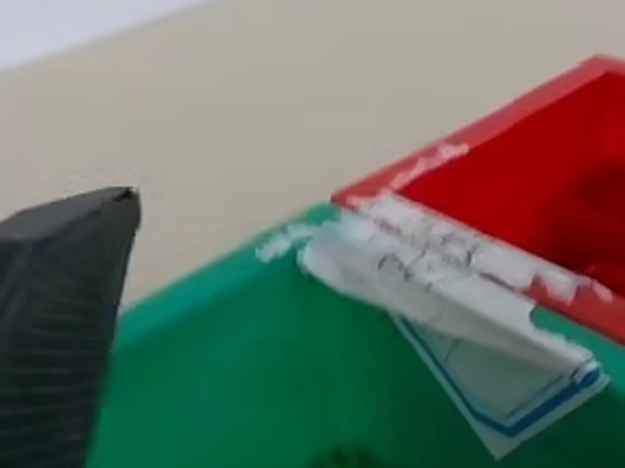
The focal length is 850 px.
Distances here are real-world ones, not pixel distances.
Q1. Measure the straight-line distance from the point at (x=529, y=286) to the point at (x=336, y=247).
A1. roughly 5.1 centimeters

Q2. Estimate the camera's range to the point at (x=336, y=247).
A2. Around 21.6 centimeters.

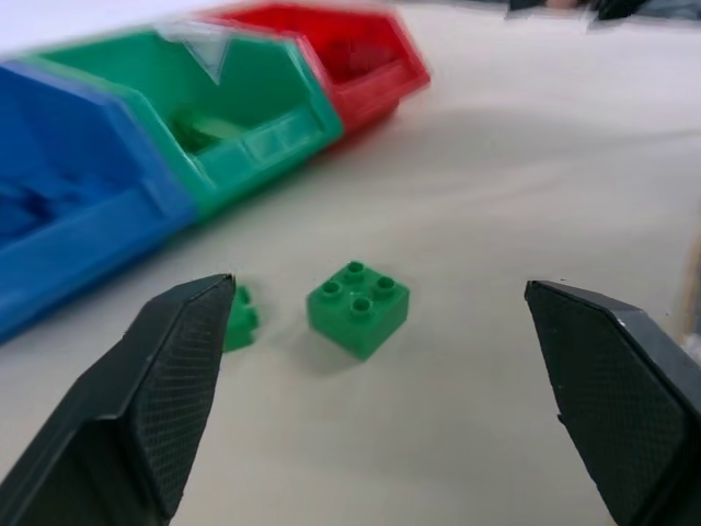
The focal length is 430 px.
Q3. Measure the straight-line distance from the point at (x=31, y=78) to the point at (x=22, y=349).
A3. roughly 15.9 centimeters

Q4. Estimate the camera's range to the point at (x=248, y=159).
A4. Around 24.0 centimeters.

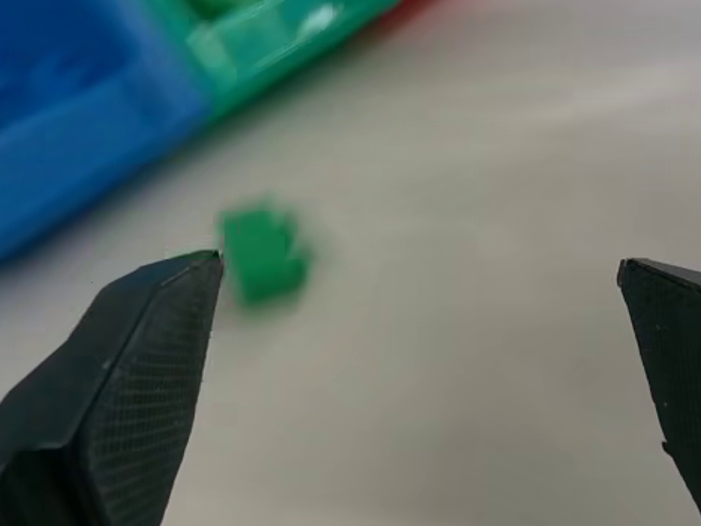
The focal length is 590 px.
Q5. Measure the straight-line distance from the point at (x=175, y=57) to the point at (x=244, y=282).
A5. roughly 8.5 centimeters

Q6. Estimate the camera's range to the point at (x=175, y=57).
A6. Around 20.1 centimeters.

